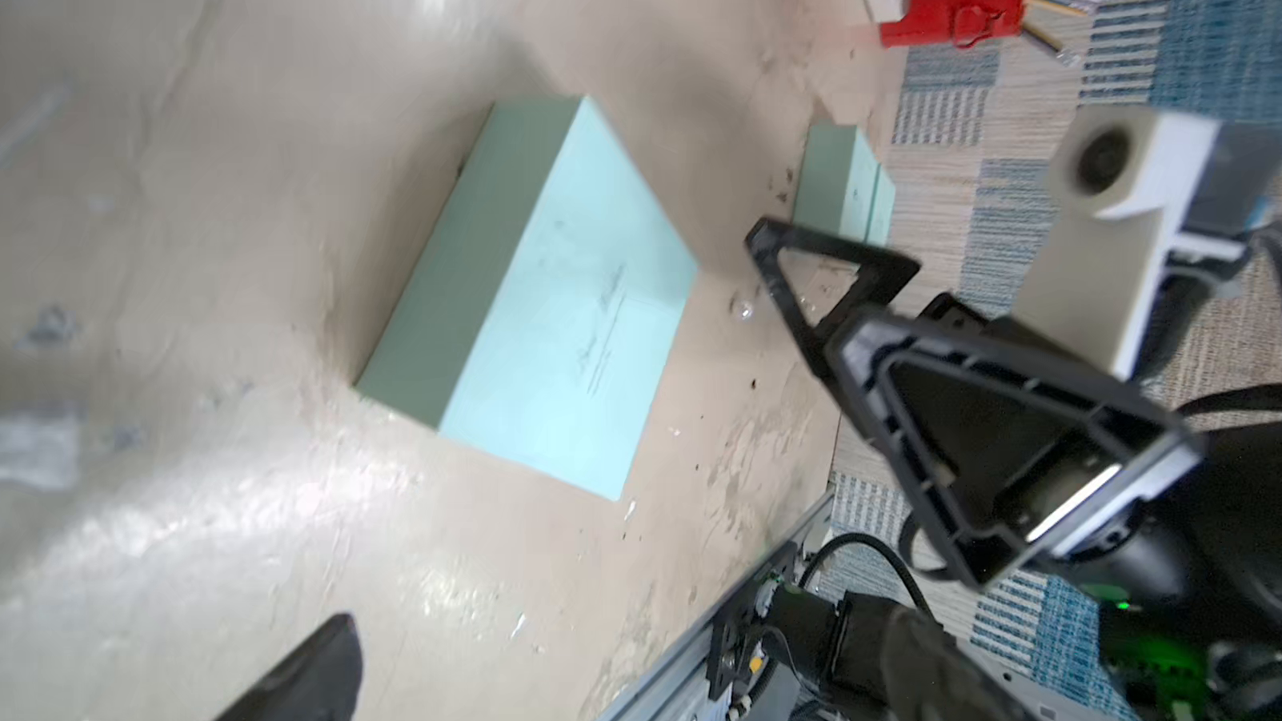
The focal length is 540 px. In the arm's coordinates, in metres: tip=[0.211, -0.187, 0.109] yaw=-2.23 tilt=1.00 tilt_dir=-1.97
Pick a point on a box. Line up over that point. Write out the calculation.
Box: at (550, 312)
Spot straight below the gripper: (351, 482)
Offset right in the image: about 0.040 m
Offset up in the image: about 0.040 m
Image right, in the arm's axes = (cos(yaw), sin(yaw)) = (cos(-2.23), sin(-2.23)) = (-0.612, -0.790)
Image up, in the arm's axes = (-sin(yaw), cos(yaw)) = (0.790, -0.612)
Move = offset right * image right + offset up * image up = 0.040 * (-0.612, -0.790) + 0.040 * (0.790, -0.612) = (0.007, -0.056) m
New position = tip + move = (0.211, -0.187) + (0.007, -0.056) = (0.218, -0.243) m
Distance to move = sqrt(0.007^2 + (-0.056)^2) = 0.056 m
Lined up to begin with (within 0.02 m)? 0.056 >= 0.02, so no
